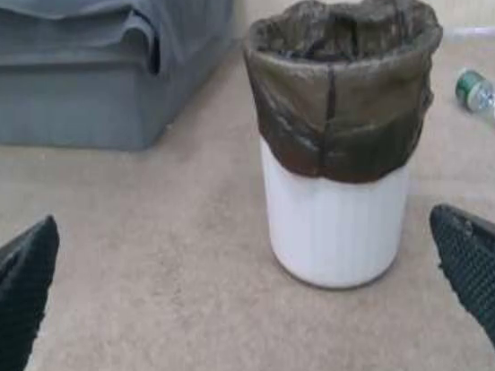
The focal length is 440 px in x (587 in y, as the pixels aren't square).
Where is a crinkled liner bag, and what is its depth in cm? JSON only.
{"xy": [339, 73], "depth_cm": 48.5}
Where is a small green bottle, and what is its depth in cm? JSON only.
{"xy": [476, 92], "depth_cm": 95.6}
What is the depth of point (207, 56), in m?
1.388
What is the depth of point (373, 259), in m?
0.593
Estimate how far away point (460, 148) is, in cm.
86.0
